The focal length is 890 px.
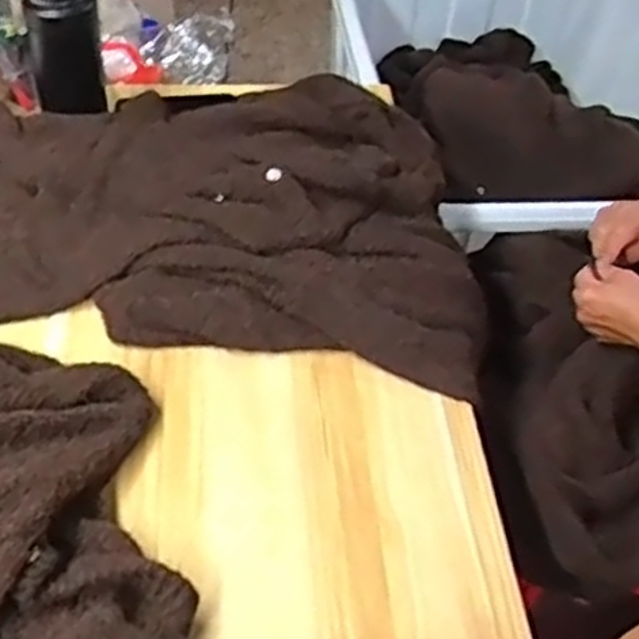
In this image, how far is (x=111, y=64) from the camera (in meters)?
1.24

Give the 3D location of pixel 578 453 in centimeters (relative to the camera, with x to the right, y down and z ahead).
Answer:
(25.8, 13.3, 89.9)

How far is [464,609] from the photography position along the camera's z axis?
744mm

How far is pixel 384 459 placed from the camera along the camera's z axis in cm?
83.3

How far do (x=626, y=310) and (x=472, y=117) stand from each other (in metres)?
0.85

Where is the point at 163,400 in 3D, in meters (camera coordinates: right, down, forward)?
(-0.149, 0.077, 0.853)

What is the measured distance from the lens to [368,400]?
87.8 cm

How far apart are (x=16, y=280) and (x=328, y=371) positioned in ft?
1.08

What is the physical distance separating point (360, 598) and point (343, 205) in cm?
41.0

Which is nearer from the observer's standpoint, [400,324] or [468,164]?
[400,324]

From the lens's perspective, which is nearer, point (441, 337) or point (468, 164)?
point (441, 337)

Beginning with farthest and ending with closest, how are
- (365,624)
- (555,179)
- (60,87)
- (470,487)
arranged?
(555,179) → (60,87) → (470,487) → (365,624)

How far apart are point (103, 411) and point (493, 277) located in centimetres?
57.1

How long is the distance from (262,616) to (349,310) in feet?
0.98

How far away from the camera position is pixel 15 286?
35.14 inches

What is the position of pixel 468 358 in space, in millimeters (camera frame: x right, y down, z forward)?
(151, 39, 910)

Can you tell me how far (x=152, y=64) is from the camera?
1.24 m

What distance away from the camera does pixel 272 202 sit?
93.5cm

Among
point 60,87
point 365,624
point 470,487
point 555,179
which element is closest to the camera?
point 365,624

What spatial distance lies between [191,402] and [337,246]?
0.23 metres

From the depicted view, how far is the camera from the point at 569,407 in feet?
3.06

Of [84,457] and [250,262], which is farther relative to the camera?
[250,262]

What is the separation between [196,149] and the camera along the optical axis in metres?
1.00
